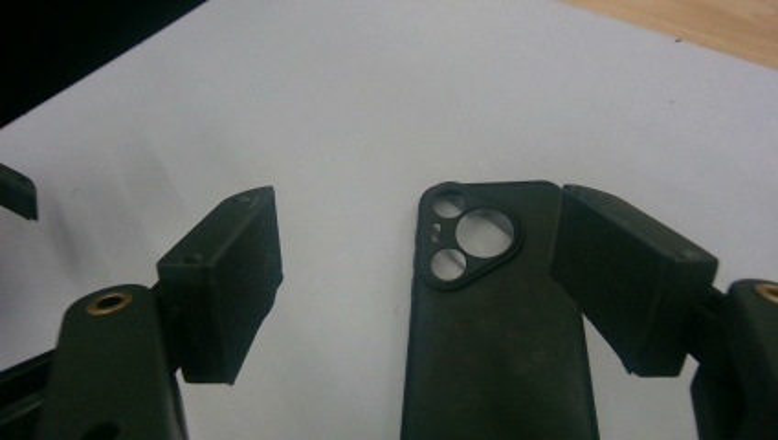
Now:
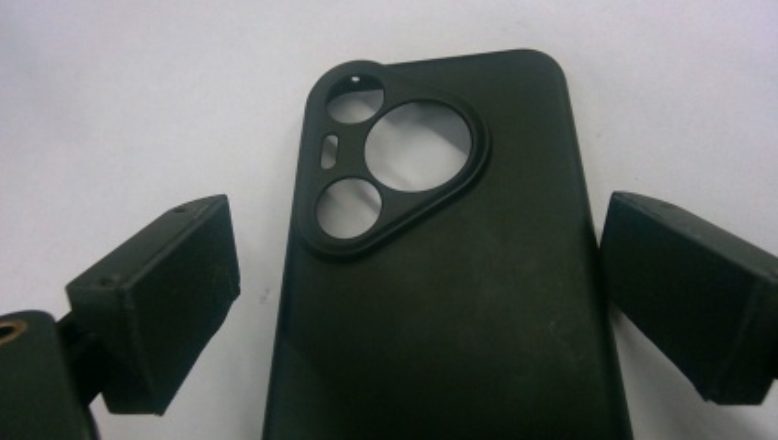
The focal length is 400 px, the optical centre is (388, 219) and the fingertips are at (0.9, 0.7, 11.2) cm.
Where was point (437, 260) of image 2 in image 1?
[496, 294]
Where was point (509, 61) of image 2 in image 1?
[535, 187]
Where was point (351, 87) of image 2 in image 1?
[446, 196]
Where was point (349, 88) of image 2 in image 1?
[445, 197]
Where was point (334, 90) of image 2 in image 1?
[437, 198]
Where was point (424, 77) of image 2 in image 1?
[487, 193]
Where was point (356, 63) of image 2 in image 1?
[449, 183]
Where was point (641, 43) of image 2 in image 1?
[611, 178]
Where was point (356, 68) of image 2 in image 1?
[449, 186]
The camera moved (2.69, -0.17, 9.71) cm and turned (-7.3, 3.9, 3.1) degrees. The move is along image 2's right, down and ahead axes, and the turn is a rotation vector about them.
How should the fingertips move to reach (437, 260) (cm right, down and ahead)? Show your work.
Same point in image 1: (496, 294)
Lens distortion: small
With the camera's turn undone = (496, 294) rotated by (7.3, -3.9, -3.1) degrees = (468, 236)
Disparity in x = 468 - 437 = 31 px
Pixels from centre = 468 - 388 = 80 px
Depth = (focal length * move right - pixels from centre * move ahead) / disparity = (400 * 2.69 - 80 * 9.71) / 31 = (1076 - 776.8) / 31 = 299.2 / 31 = 9.7 cm
Right of the camera = (x - centre x) * depth / focal length = (437 - 388) * 9.7 / 400 = 1.2 cm
Down from the camera = (y - centre y) * depth / focal length = (260 - 219) * 9.7 / 400 = 1.0 cm
Offset = (right, down, depth) - fingertips = (1.2, 1.0, 9.7) - (0.9, 0.7, 11.2) = (0.3, 0.3, -1.5) cm
Between the fingers? yes
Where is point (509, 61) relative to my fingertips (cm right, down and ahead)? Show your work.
Same point in image 1: (535, 187)
Lens distortion: small
With the camera's turn undone = (535, 187) rotated by (7.3, -3.9, -3.1) degrees = (504, 129)
Disparity in y = 129 - 61 = 68 px
Pixels from centre = 129 - 219 = -90 px
Depth = (focal length * move down - pixels from centre * move ahead) / disparity = (400 * (-0.17) - (-90) * 9.71) / 68 = (-68 - (-873.9)) / 68 = 805.9 / 68 = 11.9 cm
Right of the camera = (x - centre x) * depth / focal length = (509 - 388) * 11.9 / 400 = 3.6 cm
Down from the camera = (y - centre y) * depth / focal length = (61 - 219) * 11.9 / 400 = -4.7 cm
Offset = (right, down, depth) - fingertips = (3.6, -4.7, 11.9) - (0.9, 0.7, 11.2) = (2.7, -5.4, 0.7) cm
Between the fingers? no
